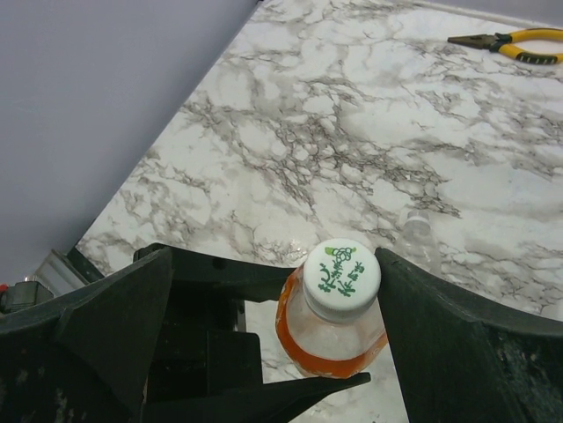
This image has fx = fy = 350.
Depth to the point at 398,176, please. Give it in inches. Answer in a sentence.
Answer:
Along the camera's viewing axis, the point at 398,176 is 20.1 inches out.
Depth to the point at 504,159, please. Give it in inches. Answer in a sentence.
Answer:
Along the camera's viewing axis, the point at 504,159 is 18.6 inches out.
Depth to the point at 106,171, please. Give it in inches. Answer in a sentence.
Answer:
Along the camera's viewing axis, the point at 106,171 is 26.5 inches out.
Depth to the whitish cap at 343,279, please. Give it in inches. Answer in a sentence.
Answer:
Along the camera's viewing axis, the whitish cap at 343,279 is 5.0 inches out.
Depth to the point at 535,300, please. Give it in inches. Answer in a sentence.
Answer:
Along the camera's viewing axis, the point at 535,300 is 16.0 inches out.
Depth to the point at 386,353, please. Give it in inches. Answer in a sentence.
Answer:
Along the camera's viewing axis, the point at 386,353 is 17.1 inches out.
